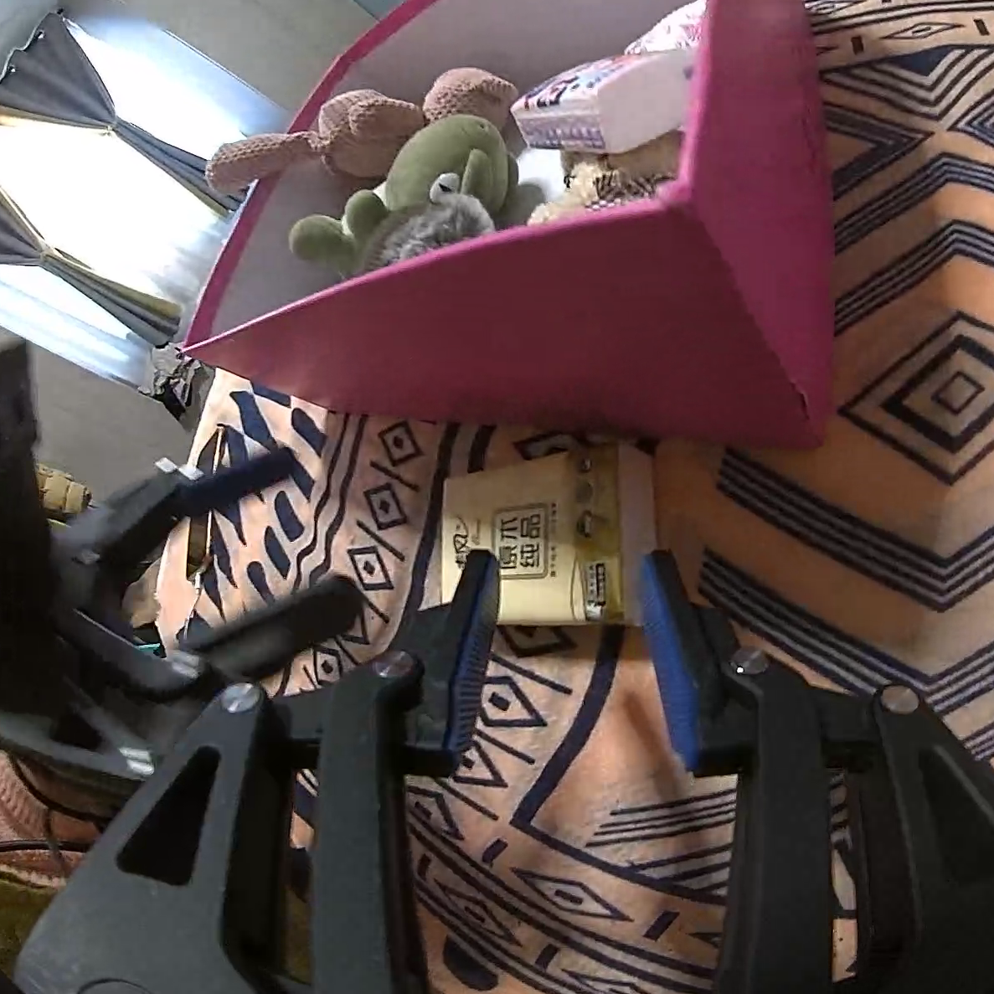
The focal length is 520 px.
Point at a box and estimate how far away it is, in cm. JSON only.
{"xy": [568, 525], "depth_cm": 14.8}
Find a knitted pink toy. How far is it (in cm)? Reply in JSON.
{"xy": [363, 128], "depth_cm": 21.7}
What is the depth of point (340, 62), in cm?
26.8
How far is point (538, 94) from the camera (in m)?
0.170
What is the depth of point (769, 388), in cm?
9.8
